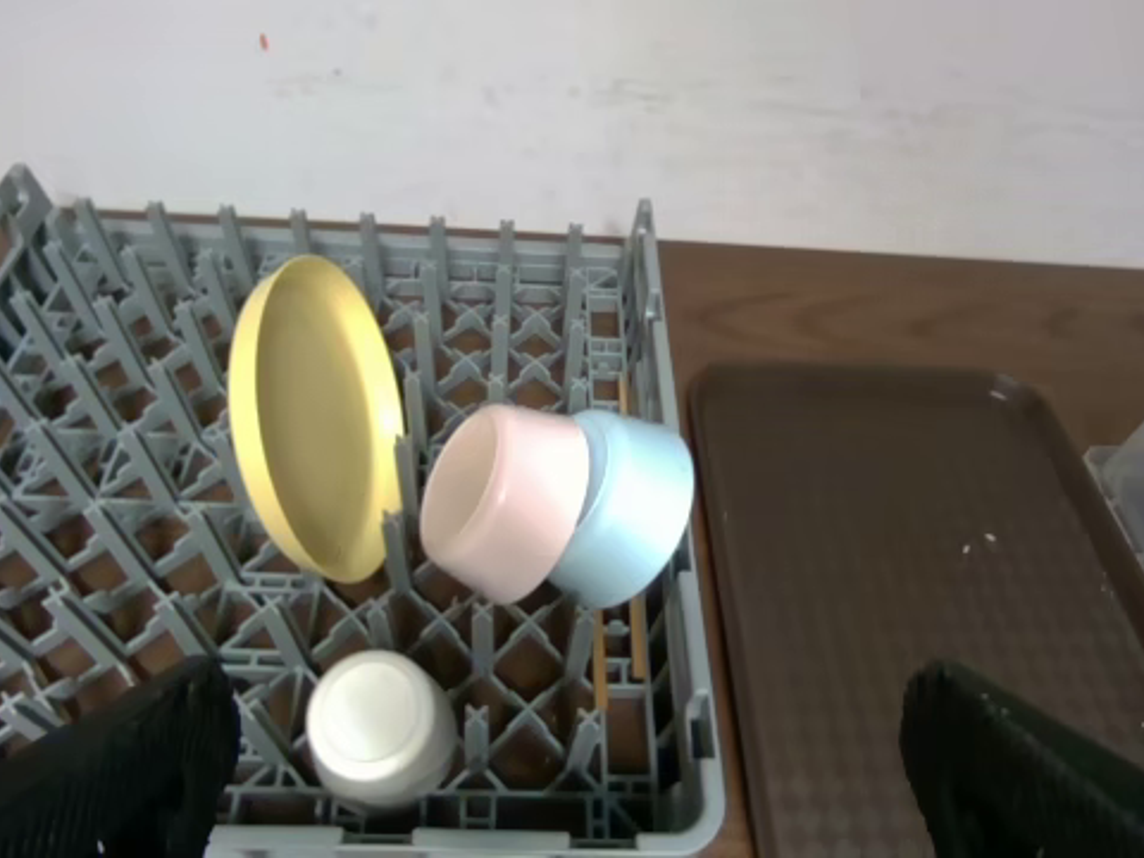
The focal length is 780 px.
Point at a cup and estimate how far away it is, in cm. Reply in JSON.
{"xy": [504, 492], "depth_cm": 40.1}
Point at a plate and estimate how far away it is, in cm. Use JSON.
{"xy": [313, 401], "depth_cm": 44.7}
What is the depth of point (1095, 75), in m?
0.613
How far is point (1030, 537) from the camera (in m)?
0.553
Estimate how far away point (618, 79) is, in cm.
61.4
